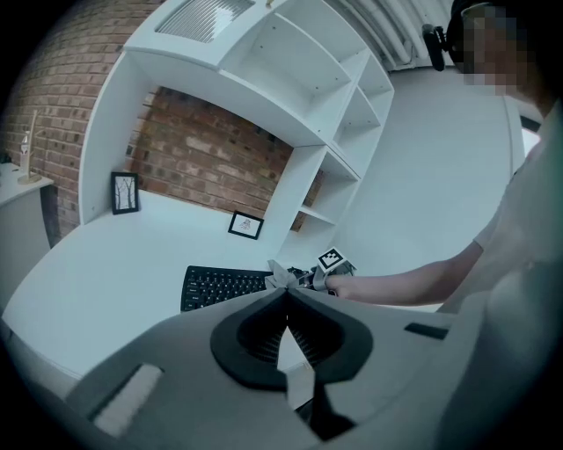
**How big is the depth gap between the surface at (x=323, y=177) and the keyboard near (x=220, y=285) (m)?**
0.49 m.

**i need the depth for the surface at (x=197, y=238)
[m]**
0.46 m.

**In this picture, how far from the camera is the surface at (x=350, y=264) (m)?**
0.31 m.

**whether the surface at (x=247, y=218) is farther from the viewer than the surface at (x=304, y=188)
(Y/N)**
Y.

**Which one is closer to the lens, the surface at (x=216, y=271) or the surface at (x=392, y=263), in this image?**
The surface at (x=216, y=271).

